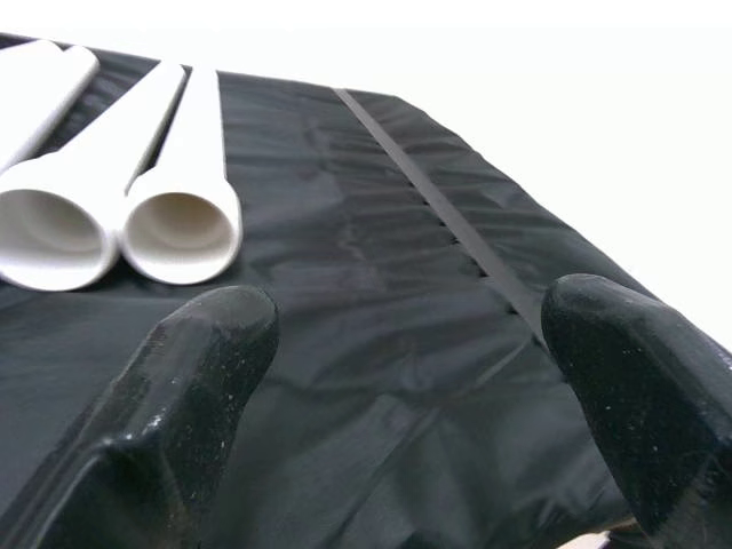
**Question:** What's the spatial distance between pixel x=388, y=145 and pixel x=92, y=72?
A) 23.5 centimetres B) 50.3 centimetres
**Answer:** A

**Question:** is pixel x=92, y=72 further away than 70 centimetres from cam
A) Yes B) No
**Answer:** B

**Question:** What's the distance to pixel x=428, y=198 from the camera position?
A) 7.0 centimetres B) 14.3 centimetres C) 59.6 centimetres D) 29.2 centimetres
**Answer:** D

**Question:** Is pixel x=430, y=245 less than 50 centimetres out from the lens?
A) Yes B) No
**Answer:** A

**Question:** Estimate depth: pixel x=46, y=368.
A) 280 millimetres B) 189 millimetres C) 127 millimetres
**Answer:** C

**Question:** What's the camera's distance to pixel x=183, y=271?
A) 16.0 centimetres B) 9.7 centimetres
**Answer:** A

